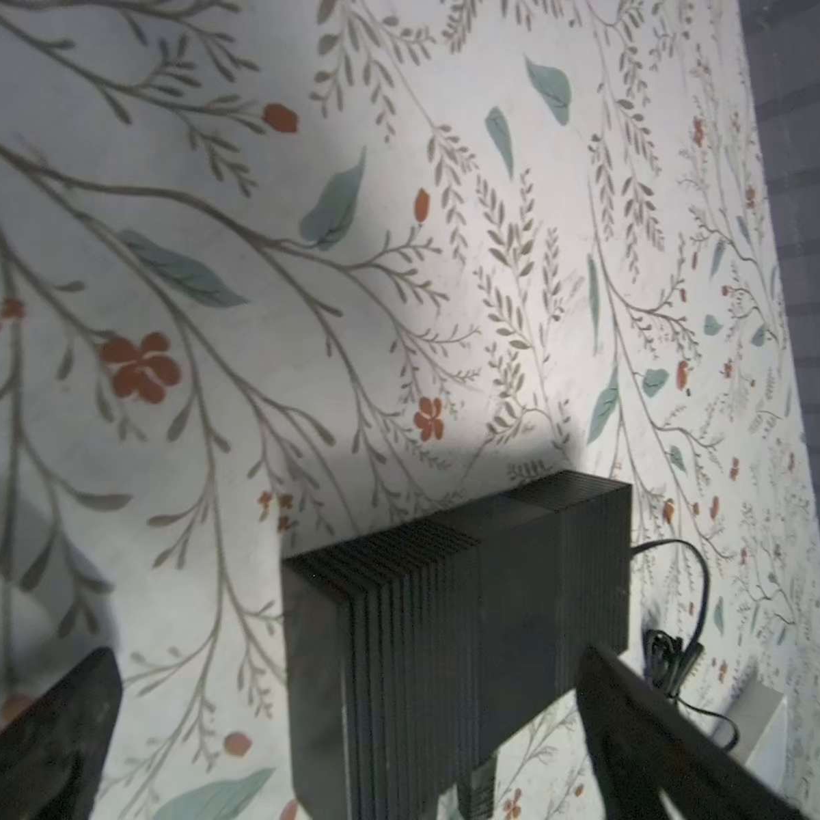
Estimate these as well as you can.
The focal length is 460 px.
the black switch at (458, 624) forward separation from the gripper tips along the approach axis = 2.8 cm
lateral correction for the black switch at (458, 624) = right: 3.2 cm
